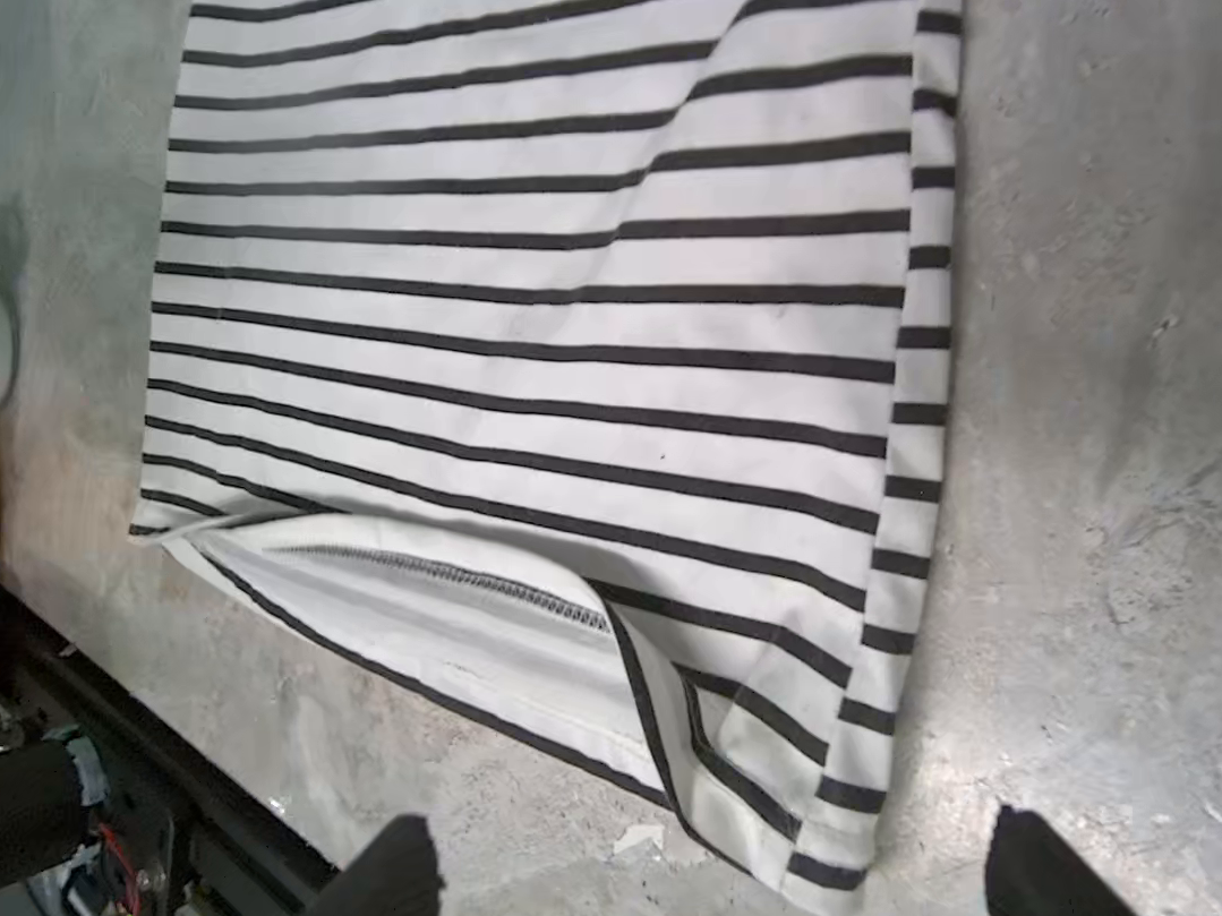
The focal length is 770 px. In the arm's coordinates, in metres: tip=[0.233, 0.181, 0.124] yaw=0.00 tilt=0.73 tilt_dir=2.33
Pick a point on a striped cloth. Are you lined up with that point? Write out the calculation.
Striped cloth: at (554, 302)
Going straight down, the gripper lands at: (940, 648)
Offset right in the picture ≈ -0.128 m
Offset up in the picture ≈ 0.095 m
Picture right, in the arm's axes = (cos(yaw), sin(yaw)) = (cos(0.00), sin(0.00)) = (1.000, 0.000)
Picture up, in the arm's axes = (-sin(yaw), cos(yaw)) = (0.000, 1.000)
Move = offset right · picture right + offset up · picture up = -0.128 · (1.000, 0.000) + 0.095 · (0.000, 1.000) = (-0.128, 0.095) m
New position = tip + move = (0.233, 0.181) + (-0.128, 0.095) = (0.105, 0.276) m
Distance to move = √((-0.128)² + 0.095²) = 0.159 m
Lined up (within 0.02 m)? 0.159 ≥ 0.02, so no
